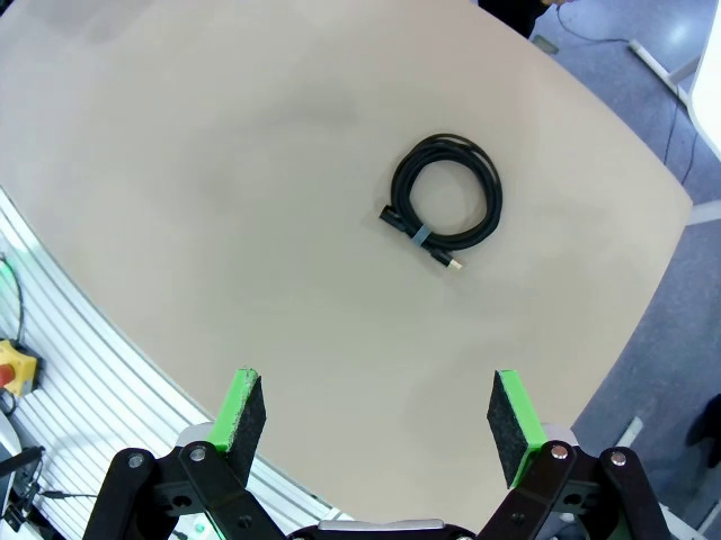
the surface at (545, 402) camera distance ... 16.7 inches
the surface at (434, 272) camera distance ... 16.9 inches
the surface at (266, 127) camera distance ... 17.0 inches
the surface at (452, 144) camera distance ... 16.3 inches
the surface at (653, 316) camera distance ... 51.2 inches
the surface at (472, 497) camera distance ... 16.6 inches
